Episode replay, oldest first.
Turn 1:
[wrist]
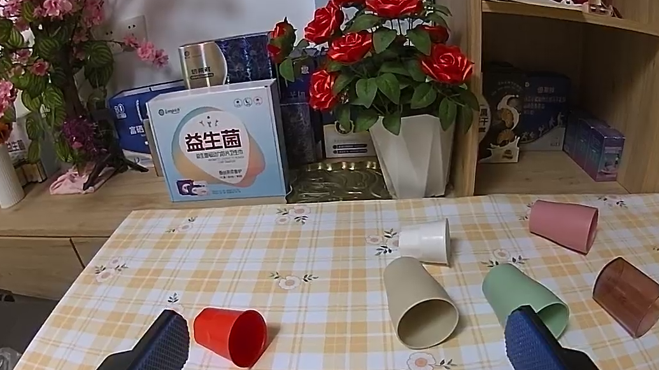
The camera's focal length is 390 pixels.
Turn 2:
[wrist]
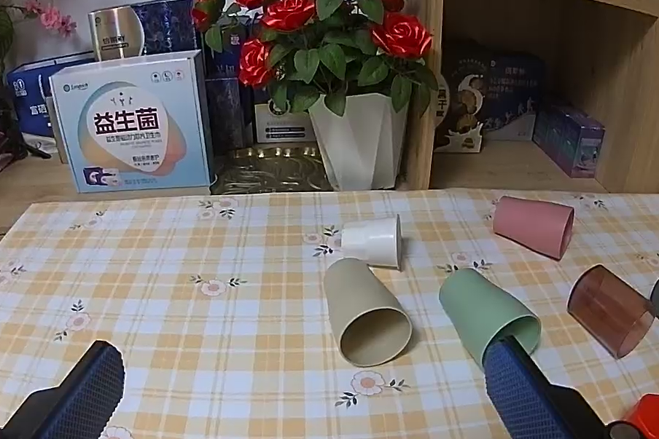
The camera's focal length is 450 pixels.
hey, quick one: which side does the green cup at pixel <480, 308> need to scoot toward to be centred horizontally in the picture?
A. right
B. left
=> B.
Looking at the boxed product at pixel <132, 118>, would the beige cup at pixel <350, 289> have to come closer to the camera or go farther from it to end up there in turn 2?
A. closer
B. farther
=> B.
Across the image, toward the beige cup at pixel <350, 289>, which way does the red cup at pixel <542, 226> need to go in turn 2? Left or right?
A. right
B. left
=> B.
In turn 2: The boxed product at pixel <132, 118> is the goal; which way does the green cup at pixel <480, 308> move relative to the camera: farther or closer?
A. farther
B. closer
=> A.
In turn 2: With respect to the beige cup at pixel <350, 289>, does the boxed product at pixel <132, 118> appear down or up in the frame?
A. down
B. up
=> B.
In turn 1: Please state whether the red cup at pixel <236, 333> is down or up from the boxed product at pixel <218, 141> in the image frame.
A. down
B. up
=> A.
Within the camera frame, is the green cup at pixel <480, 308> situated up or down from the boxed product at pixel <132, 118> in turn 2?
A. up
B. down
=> B.
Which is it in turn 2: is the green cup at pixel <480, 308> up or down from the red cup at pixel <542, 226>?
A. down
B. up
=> A.
